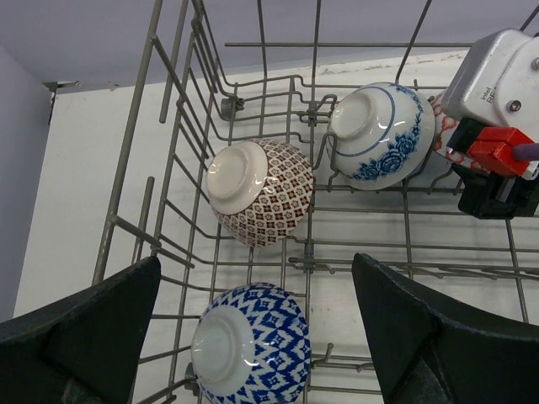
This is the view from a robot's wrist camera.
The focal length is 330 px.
Lateral shift needed to align the end effector with the blue-and-white diamond bowl at [250, 345]?
Answer: Left 0.010 metres.
Is the brown-red patterned bowl at [259, 190] on the gripper's line, within 0.04 metres? (Y/N)
Answer: N.
How far does the camera sit from the brown-red patterned bowl at [259, 190]?
Answer: 0.255 metres.
Exercise: find the lateral displacement from the fingertips to the blue floral bowl at [379, 135].
Answer: Right 0.106 metres.
